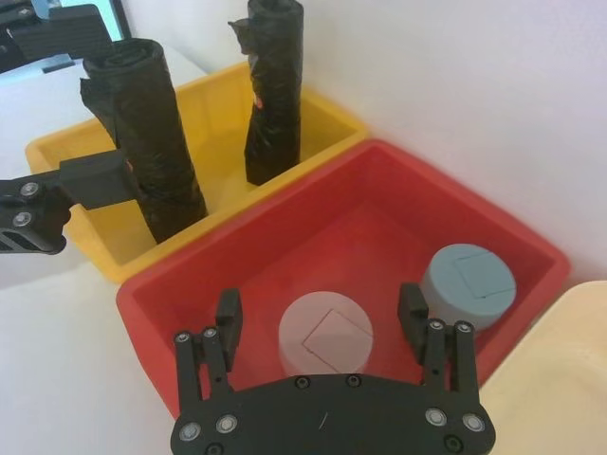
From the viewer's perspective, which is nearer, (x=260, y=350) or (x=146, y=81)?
(x=146, y=81)

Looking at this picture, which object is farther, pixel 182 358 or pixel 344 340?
pixel 344 340

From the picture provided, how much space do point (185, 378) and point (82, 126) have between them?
0.280 m

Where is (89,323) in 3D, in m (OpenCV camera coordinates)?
(-0.164, 0.073, 0.281)

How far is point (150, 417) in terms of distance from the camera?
0.242 meters

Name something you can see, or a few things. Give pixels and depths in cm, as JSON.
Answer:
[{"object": "pale jar", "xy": [324, 336], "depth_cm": 19.1}, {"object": "yellow bin", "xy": [213, 100], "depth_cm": 39.3}, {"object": "blue-lidded jar", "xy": [467, 282], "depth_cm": 21.3}, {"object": "garbage bag", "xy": [143, 133], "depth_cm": 23.6}, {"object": "red bin", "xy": [379, 213], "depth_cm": 34.4}]

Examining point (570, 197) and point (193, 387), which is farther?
point (570, 197)

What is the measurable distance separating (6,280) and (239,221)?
21.0 centimetres

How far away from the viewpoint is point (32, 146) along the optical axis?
29.8 centimetres

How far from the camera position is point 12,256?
0.314m

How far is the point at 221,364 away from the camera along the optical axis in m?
0.131

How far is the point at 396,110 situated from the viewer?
0.313m

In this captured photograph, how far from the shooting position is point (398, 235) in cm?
33.1

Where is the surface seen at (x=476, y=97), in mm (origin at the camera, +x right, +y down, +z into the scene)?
(118, -90, 255)

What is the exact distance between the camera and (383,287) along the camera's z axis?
30.1 centimetres

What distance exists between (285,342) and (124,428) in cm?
13.9

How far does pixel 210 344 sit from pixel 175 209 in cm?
17.1

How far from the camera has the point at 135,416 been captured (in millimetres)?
243
